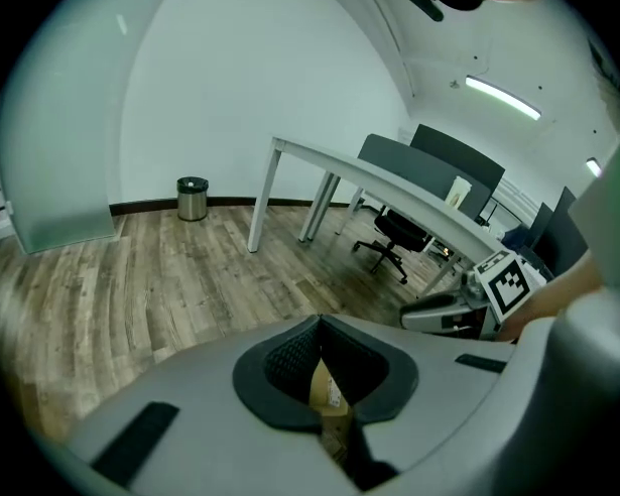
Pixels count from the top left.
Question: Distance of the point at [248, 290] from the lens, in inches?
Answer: It's roughly 31.2 inches from the lens.

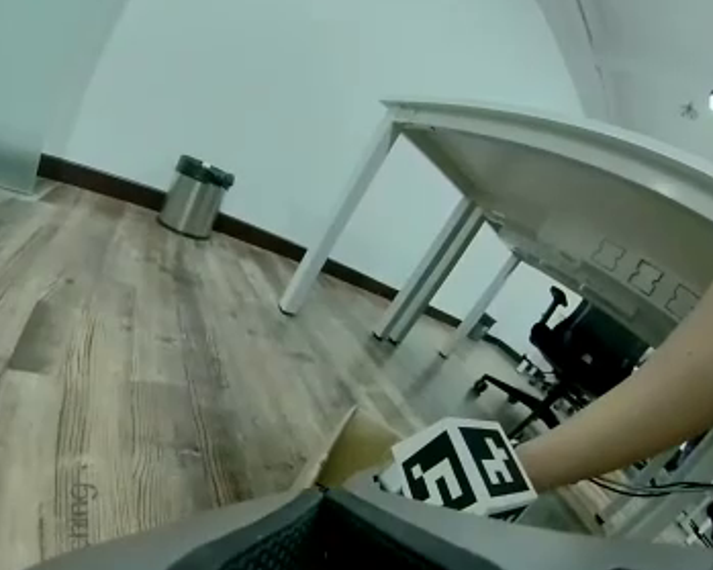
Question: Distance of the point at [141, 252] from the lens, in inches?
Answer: It's roughly 32.2 inches from the lens.

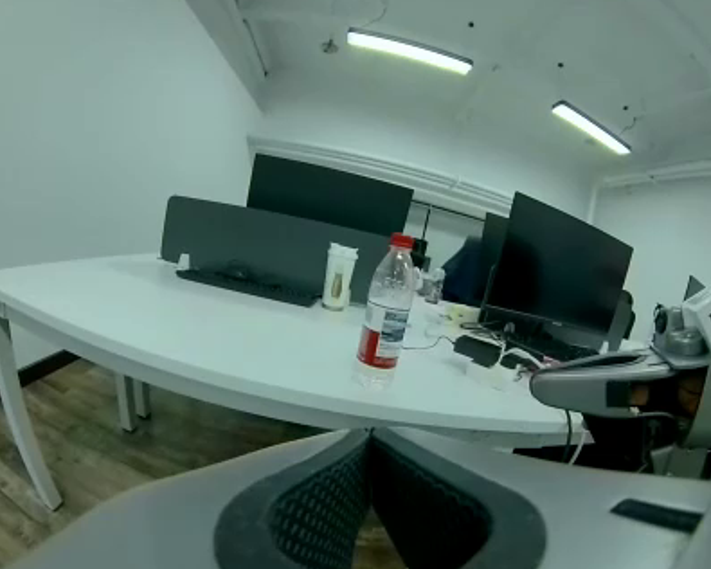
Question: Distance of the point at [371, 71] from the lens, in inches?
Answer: It's roughly 119.2 inches from the lens.

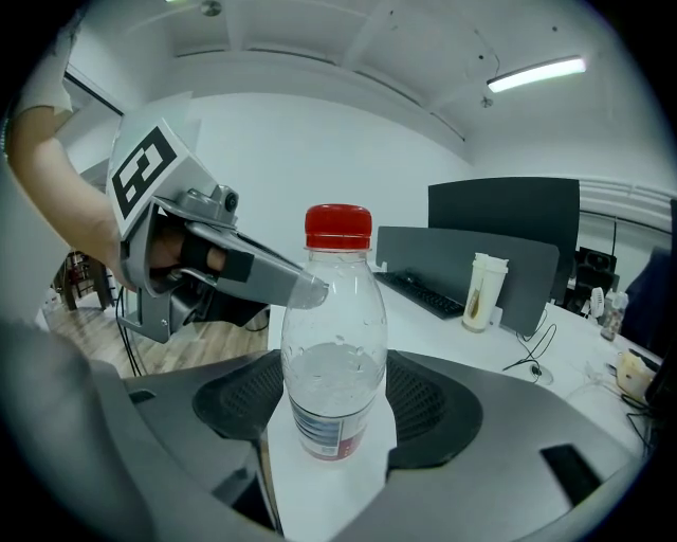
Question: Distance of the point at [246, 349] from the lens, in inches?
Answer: It's roughly 45.9 inches from the lens.

